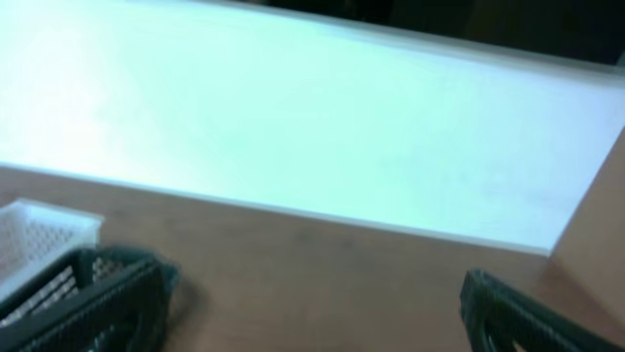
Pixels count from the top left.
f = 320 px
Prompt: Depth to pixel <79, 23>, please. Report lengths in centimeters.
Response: Around 54.5cm

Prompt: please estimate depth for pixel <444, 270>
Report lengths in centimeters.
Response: Around 57.5cm

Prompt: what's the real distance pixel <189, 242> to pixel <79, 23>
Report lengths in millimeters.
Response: Around 424mm

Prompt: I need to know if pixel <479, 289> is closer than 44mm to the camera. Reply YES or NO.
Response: NO

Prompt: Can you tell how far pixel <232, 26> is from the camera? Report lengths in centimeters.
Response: Around 53.5cm

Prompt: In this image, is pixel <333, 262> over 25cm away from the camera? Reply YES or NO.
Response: YES

